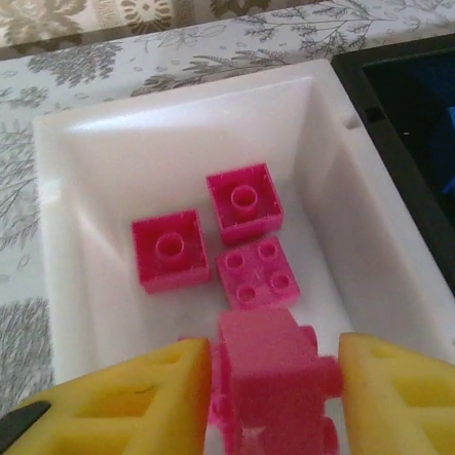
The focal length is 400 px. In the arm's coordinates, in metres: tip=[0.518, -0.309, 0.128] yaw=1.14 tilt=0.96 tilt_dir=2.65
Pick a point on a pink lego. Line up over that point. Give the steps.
Pink lego: at (269, 368)
Going straight down, the gripper lands at: (275, 355)
Offset right in the picture ≈ -0.003 m
Offset up in the picture ≈ -0.005 m
Picture right, in the arm's axes = (cos(yaw), sin(yaw)) = (cos(1.14), sin(1.14)) = (0.418, 0.909)
Picture up, in the arm's axes = (-sin(yaw), cos(yaw)) = (-0.909, 0.418)
Move = offset right × picture right + offset up × picture up = -0.003 × (0.418, 0.909) + (-0.005) × (-0.909, 0.418) = (0.003, -0.005) m
Target = tip + move = (0.518, -0.309) + (0.003, -0.005) = (0.521, -0.314) m
Length of the move = √(0.003² + (-0.005)²) = 0.006 m
Lined up before moving (within 0.02 m)? 0.006 < 0.02, so yes
